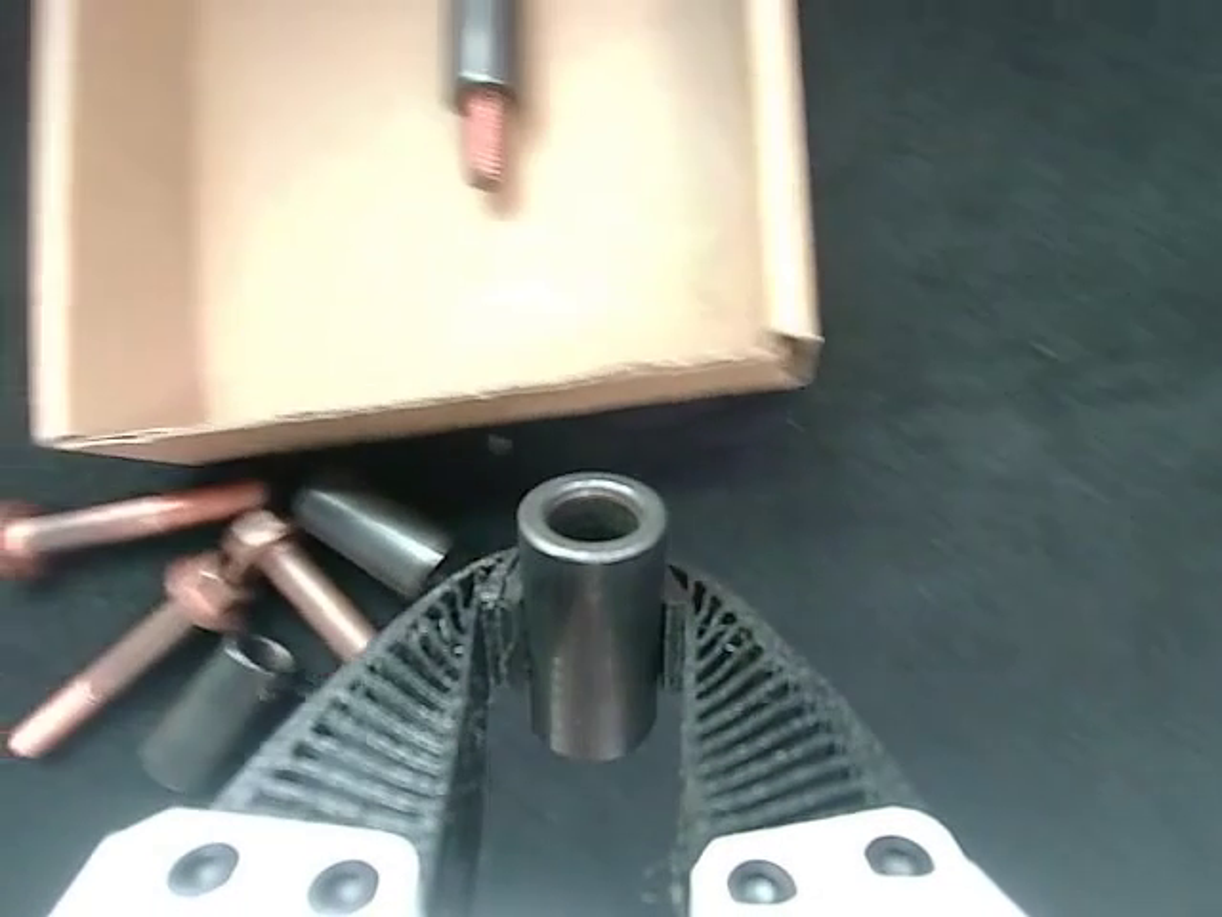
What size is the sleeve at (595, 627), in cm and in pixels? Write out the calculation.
True size ≈ 4.2 cm
Endpoints: (590, 472), (600, 760)
Size in the image = √((600 − 590)² + (760 − 472)²) = 288 px
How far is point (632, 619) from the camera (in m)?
0.111
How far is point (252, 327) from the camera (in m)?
0.214
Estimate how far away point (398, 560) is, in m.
0.187
